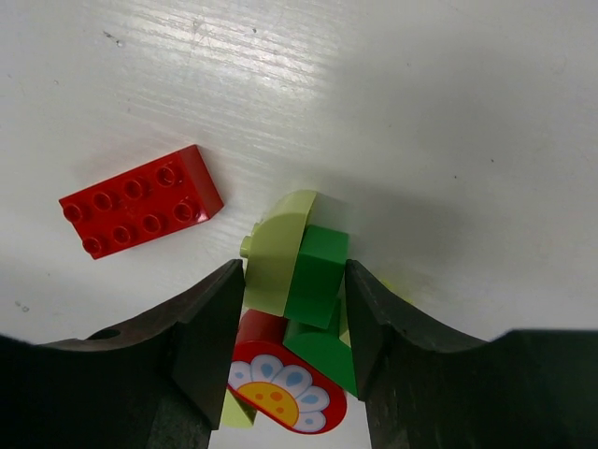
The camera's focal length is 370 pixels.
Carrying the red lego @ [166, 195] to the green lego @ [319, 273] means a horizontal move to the right in the frame.
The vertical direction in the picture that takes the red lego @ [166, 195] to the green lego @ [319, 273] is down.
